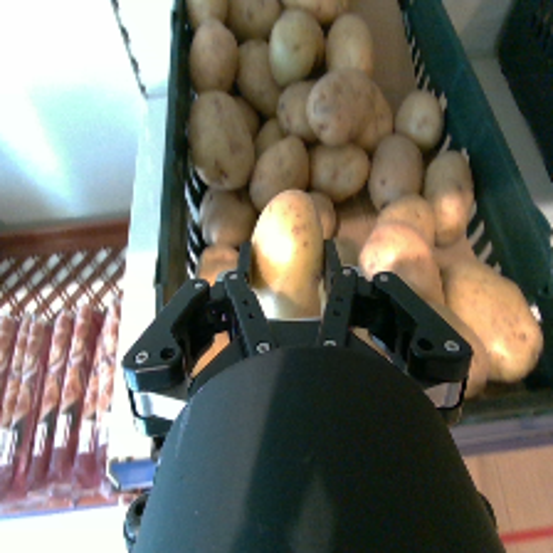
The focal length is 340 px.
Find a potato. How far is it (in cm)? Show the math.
Pixel: (285, 166)
Edges: (250, 185), (308, 156)
Span in pixels = √((308 - 250)² + (185 - 156)²) = 65 px
Real span ≈ 7.8 cm
Distance from the camera = focal length × real span / span in pixels = 340 × 7.8 / 65 = 40.8 cm
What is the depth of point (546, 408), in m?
0.260
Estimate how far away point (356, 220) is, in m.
0.434
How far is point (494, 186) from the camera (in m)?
0.366
